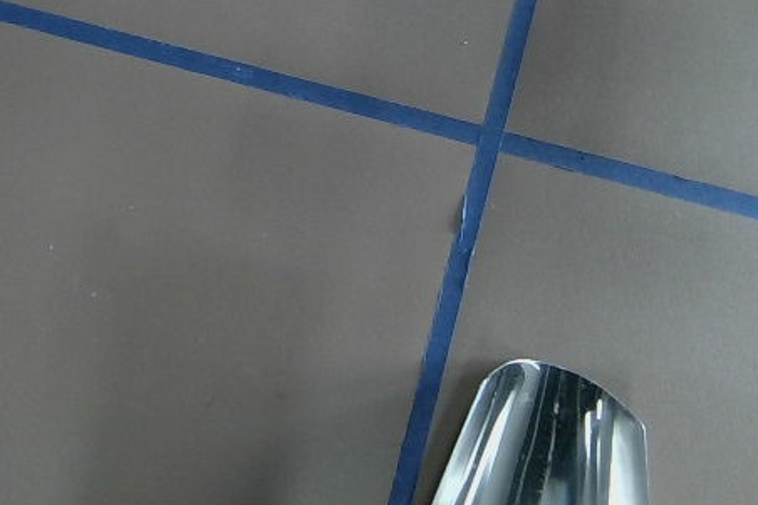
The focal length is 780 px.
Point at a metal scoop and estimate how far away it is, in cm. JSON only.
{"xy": [545, 478], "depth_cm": 32.4}
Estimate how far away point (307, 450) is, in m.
0.347
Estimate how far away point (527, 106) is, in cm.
36.5
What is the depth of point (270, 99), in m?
0.368
